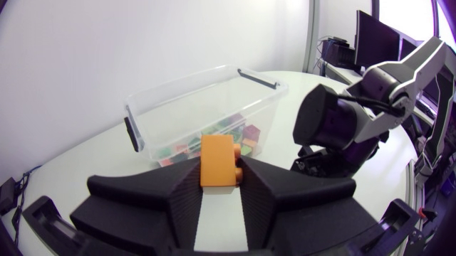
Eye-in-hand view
The orange brick measures 2.1 cm across.
